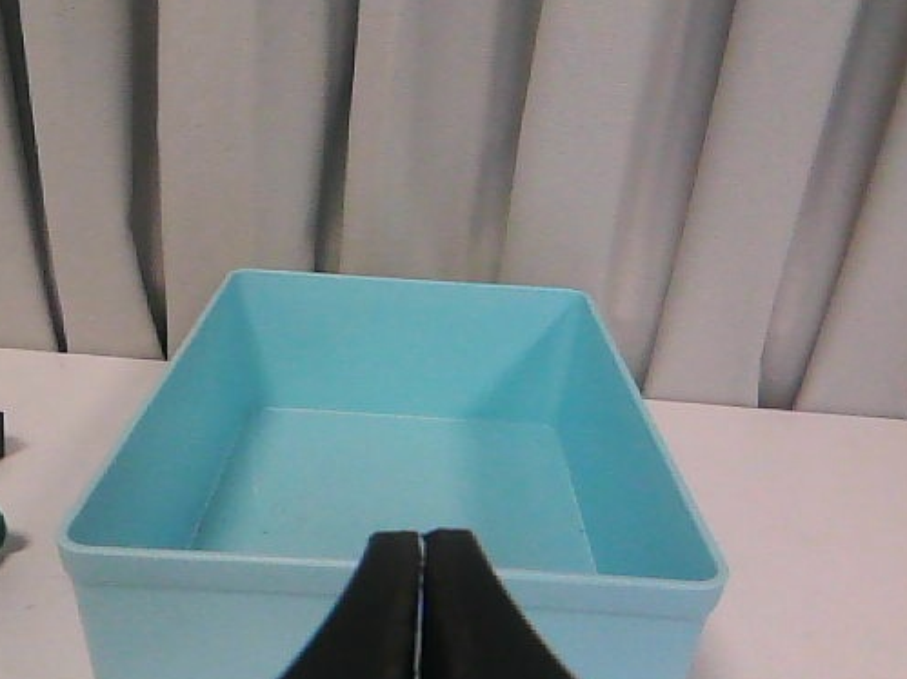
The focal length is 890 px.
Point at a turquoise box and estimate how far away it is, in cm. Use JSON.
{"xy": [389, 512], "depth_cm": 51.2}
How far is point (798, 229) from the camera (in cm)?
63.0
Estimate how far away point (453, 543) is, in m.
0.11
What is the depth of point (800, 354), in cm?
68.0
